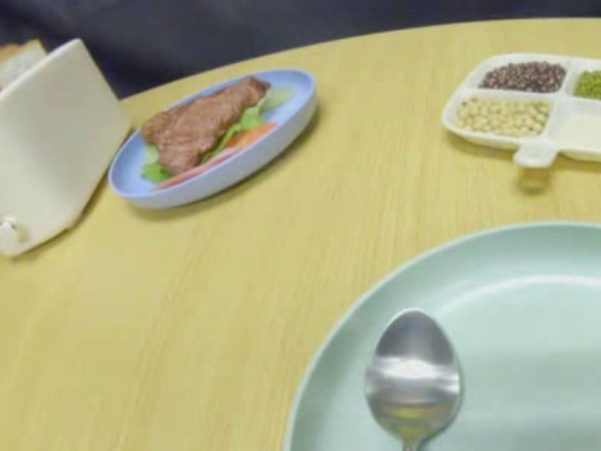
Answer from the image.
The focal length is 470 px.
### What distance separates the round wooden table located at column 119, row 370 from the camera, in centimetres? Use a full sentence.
The depth of the round wooden table located at column 119, row 370 is 25 centimetres.

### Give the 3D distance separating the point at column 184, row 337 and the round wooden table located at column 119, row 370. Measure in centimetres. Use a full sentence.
The real-world distance between the point at column 184, row 337 and the round wooden table located at column 119, row 370 is approximately 5 centimetres.

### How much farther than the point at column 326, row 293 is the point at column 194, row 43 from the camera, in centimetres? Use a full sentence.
The point at column 194, row 43 is farther from the camera than the point at column 326, row 293 by 52 centimetres.

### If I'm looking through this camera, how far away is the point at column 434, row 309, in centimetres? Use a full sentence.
The point at column 434, row 309 appears at a camera distance of 20 centimetres.

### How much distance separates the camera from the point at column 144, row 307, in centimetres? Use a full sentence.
The range from the camera to the point at column 144, row 307 is 29 centimetres.

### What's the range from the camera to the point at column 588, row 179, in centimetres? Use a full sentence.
Measured from the camera, the point at column 588, row 179 is 25 centimetres away.

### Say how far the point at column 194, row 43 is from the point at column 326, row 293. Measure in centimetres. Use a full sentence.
The segment joining the point at column 194, row 43 and the point at column 326, row 293 has a length of 69 centimetres.

